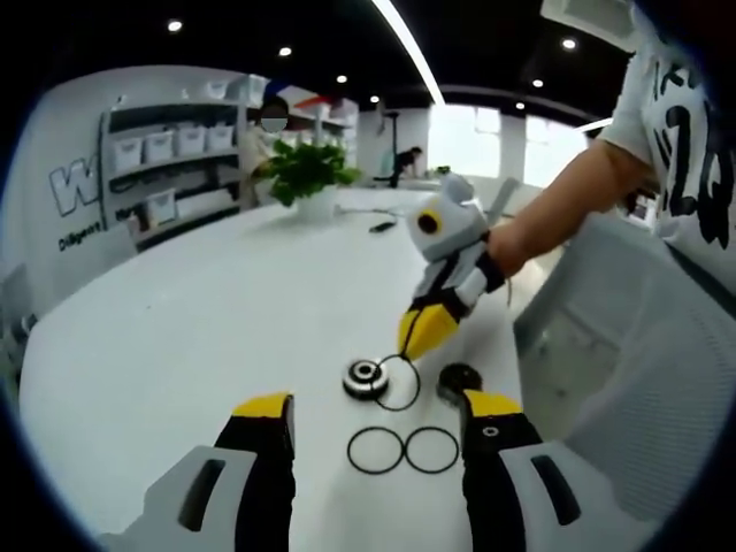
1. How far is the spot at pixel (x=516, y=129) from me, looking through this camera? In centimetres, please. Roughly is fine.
It's roughly 355 centimetres from the lens.
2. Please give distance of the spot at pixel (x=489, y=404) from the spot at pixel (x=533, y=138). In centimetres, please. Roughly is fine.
That's roughly 546 centimetres.
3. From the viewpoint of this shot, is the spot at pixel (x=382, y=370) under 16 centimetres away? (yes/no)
No
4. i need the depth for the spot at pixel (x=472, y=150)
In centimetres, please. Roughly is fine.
About 406 centimetres from the camera.
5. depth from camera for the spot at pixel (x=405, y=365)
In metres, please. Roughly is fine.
About 0.24 metres from the camera.
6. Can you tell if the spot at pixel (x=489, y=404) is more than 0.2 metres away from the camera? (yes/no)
No
